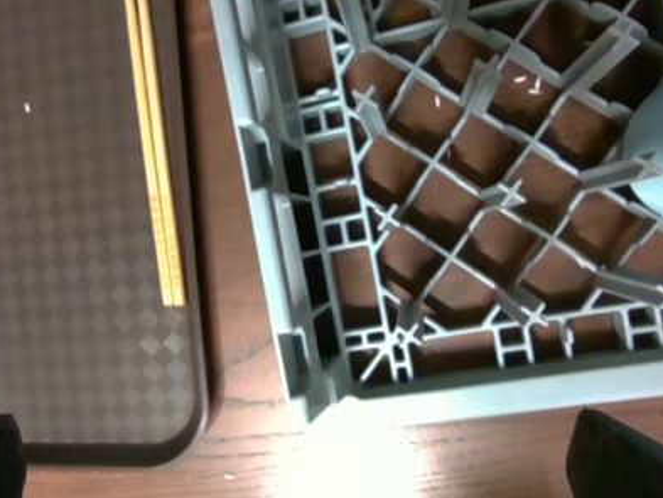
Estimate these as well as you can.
The distance from the camera to the point at (500, 259) is 32.1 cm.
A string stretched from the point at (147, 181) to the point at (41, 21) would measure 13.7 cm.
The picture puts the point at (7, 86) at a depth of 36.9 cm.
The point at (41, 21) lies at roughly 36.3 cm from the camera.
From the viewpoint of this photo, the point at (75, 400) is 37.0 cm away.
The picture puts the point at (479, 120) at a depth of 31.9 cm.
The point at (532, 193) is at a depth of 31.6 cm.
